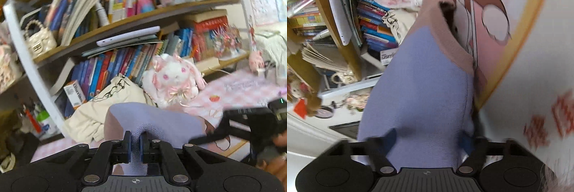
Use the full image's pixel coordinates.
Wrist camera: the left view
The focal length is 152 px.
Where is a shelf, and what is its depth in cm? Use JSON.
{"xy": [128, 20], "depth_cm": 46.2}
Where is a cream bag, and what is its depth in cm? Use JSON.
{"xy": [103, 107], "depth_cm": 53.7}
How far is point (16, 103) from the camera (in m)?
0.743
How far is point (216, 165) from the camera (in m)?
0.064
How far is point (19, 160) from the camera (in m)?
0.432
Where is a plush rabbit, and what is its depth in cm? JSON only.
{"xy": [174, 83], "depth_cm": 47.5}
